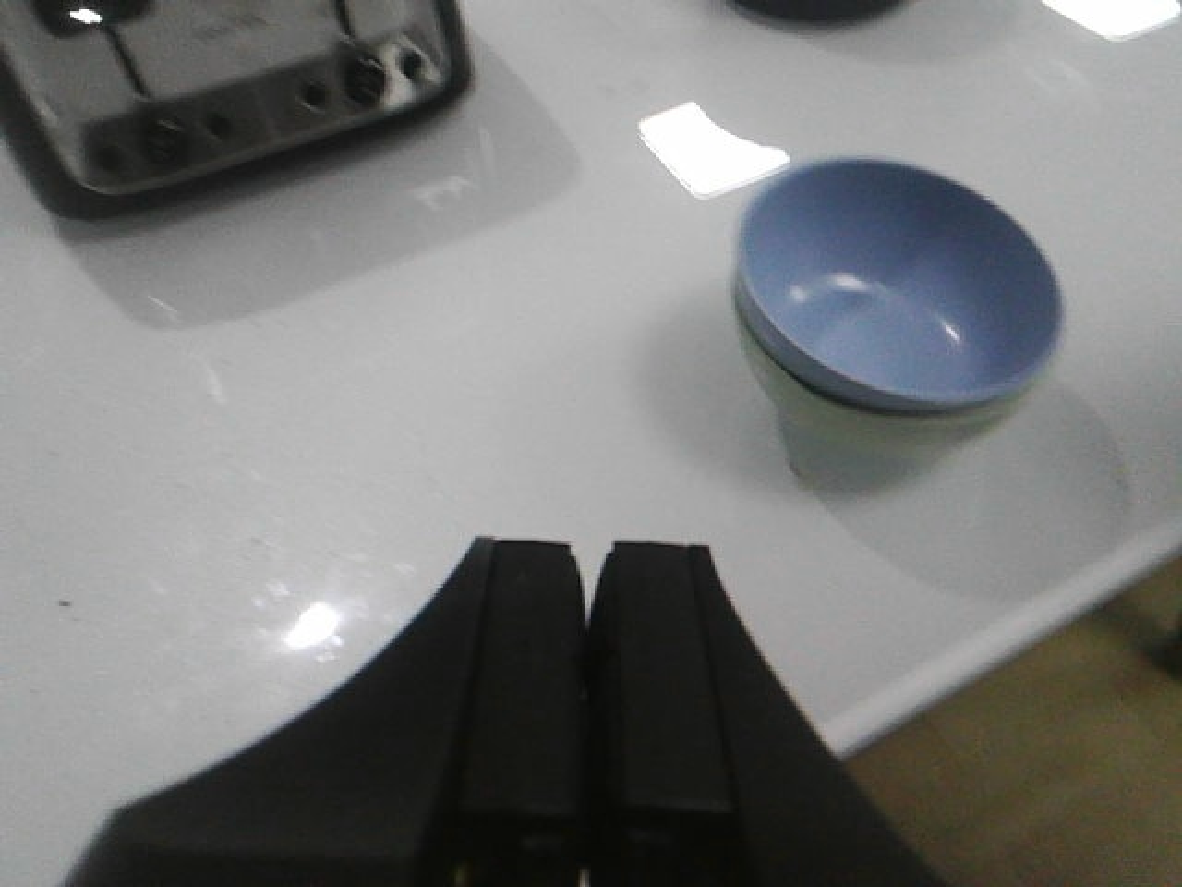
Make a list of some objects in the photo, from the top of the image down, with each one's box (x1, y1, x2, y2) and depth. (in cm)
1. silver toaster: [0, 0, 469, 198]; 47.9 cm
2. black round object: [399, 50, 425, 81]; 53.6 cm
3. black round object: [344, 55, 388, 107]; 52.5 cm
4. black round object: [299, 81, 329, 111]; 51.8 cm
5. black round object: [140, 115, 188, 166]; 49.4 cm
6. blue bowl: [739, 161, 1062, 412]; 43.4 cm

